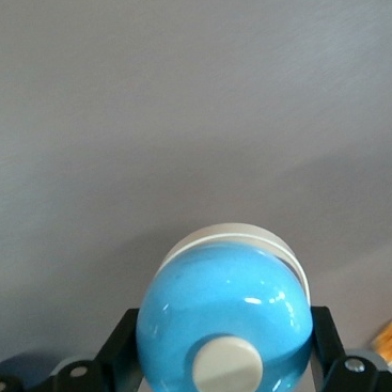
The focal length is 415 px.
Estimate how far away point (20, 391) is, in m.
0.104
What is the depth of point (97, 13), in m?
0.217
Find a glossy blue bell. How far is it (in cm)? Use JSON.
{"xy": [225, 345], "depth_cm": 11.5}
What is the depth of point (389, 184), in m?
0.241
